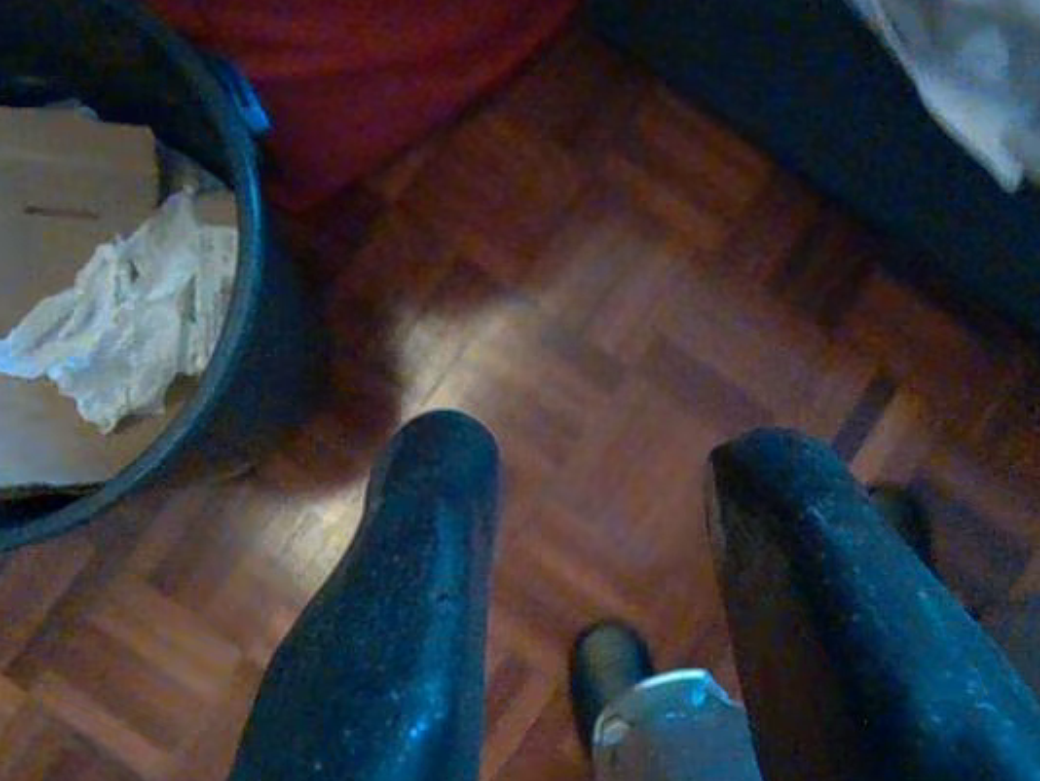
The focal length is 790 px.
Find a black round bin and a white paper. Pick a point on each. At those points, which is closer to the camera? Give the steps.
Black round bin: pixel (20, 30), depth: about 45.2 cm
White paper: pixel (137, 322), depth: about 50.8 cm
Comparison: 45.2 < 50.8
Closer to the camera: black round bin
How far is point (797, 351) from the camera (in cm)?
66.2
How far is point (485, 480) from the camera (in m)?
0.090
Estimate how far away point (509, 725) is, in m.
0.645
